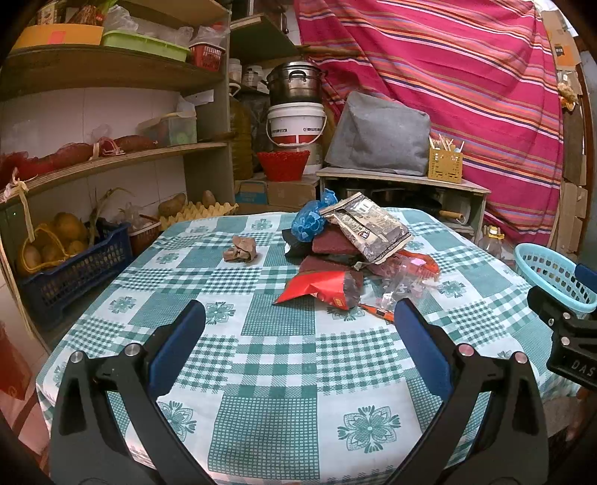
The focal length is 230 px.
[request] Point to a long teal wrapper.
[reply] I can't spot any long teal wrapper.
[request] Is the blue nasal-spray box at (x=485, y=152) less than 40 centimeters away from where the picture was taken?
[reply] There isn't a blue nasal-spray box in this view.
